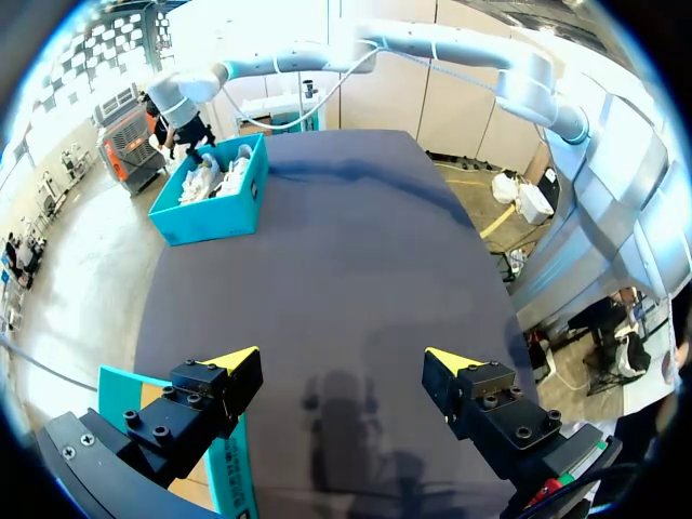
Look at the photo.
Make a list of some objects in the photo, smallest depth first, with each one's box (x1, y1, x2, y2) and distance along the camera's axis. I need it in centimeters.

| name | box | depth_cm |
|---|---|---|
| teal plastic bin | [149, 134, 268, 245] | 50.8 |
| white plastic bag | [216, 145, 252, 197] | 56.9 |
| white plastic bag | [179, 154, 221, 205] | 57.9 |
| white box | [517, 184, 554, 225] | 166.5 |
| teal plastic bin | [271, 112, 319, 135] | 168.1 |
| white plastic bag | [491, 173, 518, 204] | 184.4 |

